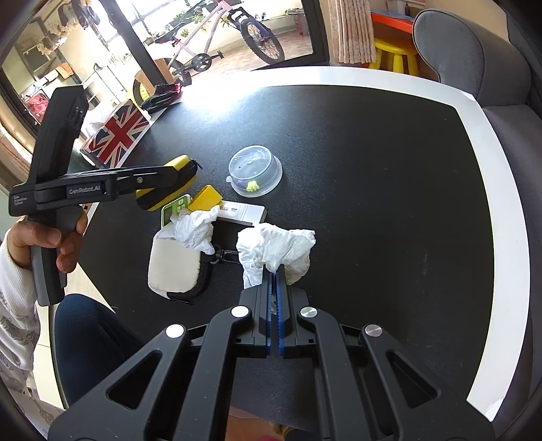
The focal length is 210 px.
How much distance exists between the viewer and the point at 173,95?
44.4 cm

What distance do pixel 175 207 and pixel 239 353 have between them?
21.1cm

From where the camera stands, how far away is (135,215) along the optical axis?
0.271 m

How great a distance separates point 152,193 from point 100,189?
0.066 m

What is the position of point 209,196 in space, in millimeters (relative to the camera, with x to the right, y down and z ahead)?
(-63, -24, 208)

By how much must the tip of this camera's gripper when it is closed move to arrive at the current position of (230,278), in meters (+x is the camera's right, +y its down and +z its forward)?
(-0.038, 0.017, 0.056)

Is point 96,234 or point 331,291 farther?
point 96,234

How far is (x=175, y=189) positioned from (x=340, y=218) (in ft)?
0.511

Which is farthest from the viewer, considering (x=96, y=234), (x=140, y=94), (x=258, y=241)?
(x=140, y=94)

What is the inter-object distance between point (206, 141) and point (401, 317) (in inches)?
13.13

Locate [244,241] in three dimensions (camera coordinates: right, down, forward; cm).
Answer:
(-1.6, 1.2, 12.3)

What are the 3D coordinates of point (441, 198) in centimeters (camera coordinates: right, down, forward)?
(17.4, -2.2, 15.9)

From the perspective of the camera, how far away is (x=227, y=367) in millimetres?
52

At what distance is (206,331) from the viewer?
2.62 inches

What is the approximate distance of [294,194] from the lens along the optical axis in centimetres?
20.9

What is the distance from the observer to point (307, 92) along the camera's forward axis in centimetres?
29.4

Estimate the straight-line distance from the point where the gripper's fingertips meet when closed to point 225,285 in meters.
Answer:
0.073

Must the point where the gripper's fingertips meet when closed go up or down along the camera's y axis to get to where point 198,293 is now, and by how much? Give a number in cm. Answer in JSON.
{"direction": "down", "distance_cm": 3.4}

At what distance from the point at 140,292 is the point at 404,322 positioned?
10.83 inches

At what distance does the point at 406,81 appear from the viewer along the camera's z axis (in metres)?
0.258

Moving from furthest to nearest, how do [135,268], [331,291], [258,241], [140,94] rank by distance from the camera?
[140,94] > [135,268] > [331,291] > [258,241]

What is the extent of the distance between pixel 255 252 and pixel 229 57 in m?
2.505

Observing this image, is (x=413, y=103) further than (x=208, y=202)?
Yes

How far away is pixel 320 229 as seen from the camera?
18.4 cm

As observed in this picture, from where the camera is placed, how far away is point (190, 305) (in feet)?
0.600

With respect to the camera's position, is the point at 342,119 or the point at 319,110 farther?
the point at 319,110

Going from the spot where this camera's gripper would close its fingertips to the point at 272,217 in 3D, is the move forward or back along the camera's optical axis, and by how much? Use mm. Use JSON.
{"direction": "forward", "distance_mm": 74}
